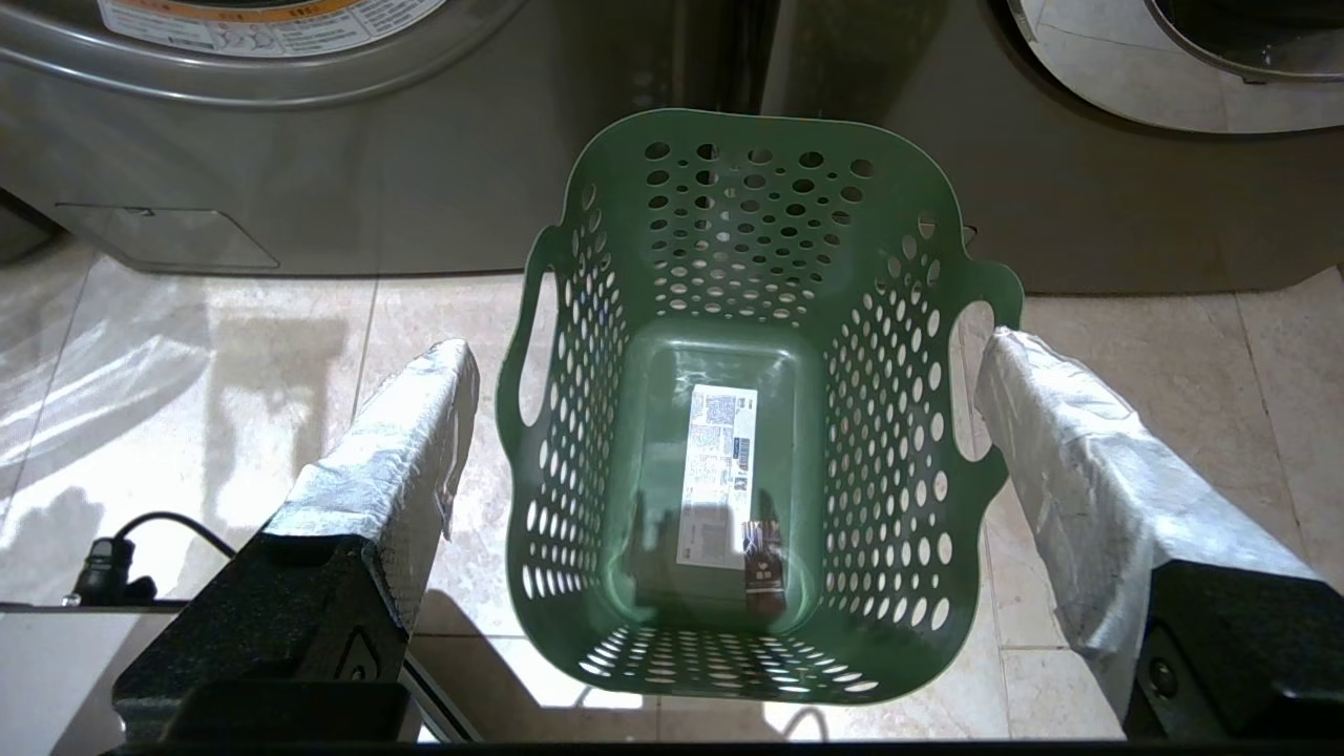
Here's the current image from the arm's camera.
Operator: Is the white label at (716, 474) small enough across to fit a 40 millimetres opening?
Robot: nope
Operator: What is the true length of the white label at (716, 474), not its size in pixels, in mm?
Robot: Around 191 millimetres long.
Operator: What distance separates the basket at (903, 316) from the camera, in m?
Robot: About 0.531 metres from the camera.
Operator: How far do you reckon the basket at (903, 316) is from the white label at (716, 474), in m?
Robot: I get 0.277 metres.
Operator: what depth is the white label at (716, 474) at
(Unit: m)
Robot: 0.721 metres, roughly.
